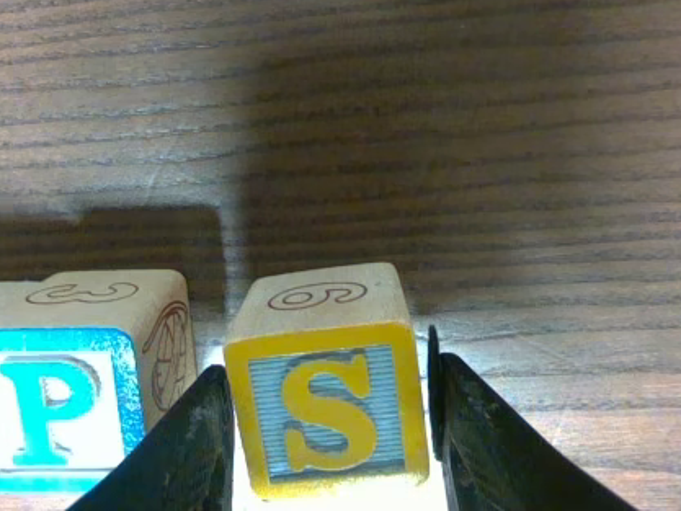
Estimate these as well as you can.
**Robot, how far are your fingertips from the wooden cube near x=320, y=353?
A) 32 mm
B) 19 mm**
B) 19 mm

